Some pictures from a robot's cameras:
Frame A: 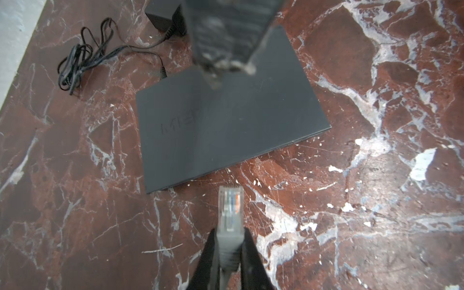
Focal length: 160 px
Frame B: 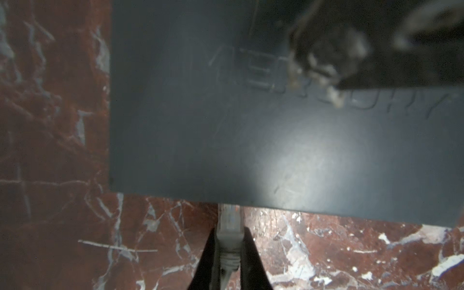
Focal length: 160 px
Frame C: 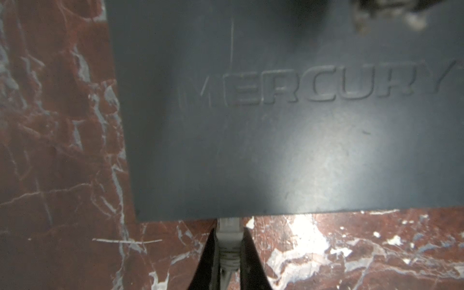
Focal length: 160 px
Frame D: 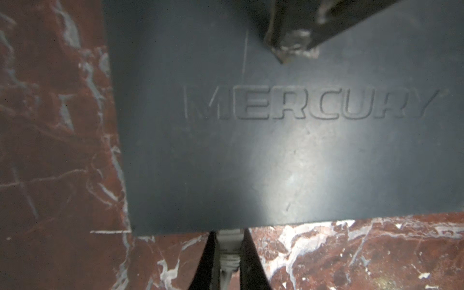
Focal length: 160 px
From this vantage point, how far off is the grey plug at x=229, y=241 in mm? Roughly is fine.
79 mm
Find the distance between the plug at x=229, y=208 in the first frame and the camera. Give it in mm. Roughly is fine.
75 mm
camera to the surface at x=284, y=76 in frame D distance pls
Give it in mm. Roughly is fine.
66 mm
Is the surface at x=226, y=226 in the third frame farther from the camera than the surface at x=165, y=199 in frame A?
nope
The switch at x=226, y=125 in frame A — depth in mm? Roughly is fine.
139 mm
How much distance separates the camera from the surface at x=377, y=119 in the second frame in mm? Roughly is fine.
67 mm
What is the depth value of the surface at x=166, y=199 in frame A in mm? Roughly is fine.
164 mm
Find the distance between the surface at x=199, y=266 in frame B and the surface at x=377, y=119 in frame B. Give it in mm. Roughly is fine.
93 mm
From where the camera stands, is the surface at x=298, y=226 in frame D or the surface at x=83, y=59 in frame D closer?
the surface at x=83, y=59 in frame D
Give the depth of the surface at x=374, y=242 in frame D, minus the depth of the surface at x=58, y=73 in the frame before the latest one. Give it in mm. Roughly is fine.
24 mm
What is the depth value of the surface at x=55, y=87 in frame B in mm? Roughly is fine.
77 mm
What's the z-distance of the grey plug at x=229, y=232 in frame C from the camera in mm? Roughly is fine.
80 mm
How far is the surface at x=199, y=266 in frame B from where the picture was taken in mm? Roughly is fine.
67 mm
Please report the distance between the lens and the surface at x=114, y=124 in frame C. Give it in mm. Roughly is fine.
92 mm
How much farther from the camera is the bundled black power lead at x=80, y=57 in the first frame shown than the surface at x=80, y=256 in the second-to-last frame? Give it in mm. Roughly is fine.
140 mm
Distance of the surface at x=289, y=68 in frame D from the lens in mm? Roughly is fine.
66 mm
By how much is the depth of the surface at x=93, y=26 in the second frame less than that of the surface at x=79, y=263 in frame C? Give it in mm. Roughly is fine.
30 mm
